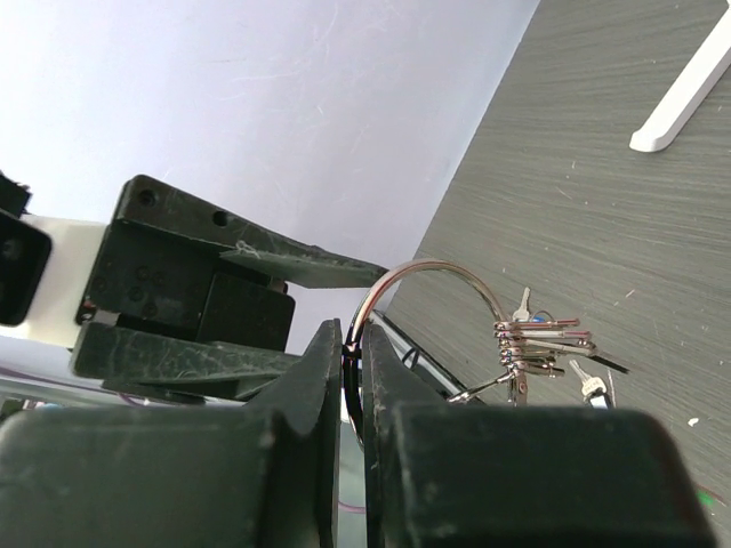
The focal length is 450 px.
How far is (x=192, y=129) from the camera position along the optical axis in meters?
0.677

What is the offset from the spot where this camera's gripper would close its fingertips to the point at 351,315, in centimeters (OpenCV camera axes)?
(-1.4, 5.5, 74.6)

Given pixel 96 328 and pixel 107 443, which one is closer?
pixel 107 443

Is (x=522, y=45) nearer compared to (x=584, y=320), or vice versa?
(x=584, y=320)

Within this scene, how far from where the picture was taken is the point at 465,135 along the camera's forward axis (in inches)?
33.59

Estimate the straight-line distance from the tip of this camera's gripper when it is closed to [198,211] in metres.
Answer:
0.097

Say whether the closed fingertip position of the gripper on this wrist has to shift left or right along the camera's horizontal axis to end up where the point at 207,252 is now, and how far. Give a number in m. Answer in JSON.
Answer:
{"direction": "left", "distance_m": 0.069}

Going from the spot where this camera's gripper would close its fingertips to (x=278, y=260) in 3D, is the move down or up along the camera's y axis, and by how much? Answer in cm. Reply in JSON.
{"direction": "up", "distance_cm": 2.6}

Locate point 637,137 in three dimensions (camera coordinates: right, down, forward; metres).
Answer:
(0.310, -0.158, 0.494)

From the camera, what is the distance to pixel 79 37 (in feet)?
1.939

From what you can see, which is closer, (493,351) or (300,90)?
(493,351)

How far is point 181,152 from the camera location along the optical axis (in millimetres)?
682

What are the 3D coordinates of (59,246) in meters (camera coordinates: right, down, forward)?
(-0.123, -0.014, 0.183)

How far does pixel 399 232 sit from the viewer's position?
34.17 inches

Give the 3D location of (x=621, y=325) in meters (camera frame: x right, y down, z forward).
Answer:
(0.277, 0.049, 0.469)

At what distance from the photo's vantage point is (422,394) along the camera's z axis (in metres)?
0.086

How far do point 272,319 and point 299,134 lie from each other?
22.48 inches

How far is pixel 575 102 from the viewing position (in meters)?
0.626

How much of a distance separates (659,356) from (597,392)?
69 mm

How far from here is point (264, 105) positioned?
0.704m

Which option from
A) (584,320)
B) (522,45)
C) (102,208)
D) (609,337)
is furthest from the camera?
(522,45)

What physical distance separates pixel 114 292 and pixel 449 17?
0.785 metres

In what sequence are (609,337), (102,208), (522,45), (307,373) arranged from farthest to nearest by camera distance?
(522,45), (102,208), (609,337), (307,373)

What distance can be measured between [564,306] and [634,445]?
1.803 feet

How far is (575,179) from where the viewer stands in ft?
1.907

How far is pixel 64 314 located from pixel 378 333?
0.434 ft

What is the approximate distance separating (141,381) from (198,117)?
0.592 m
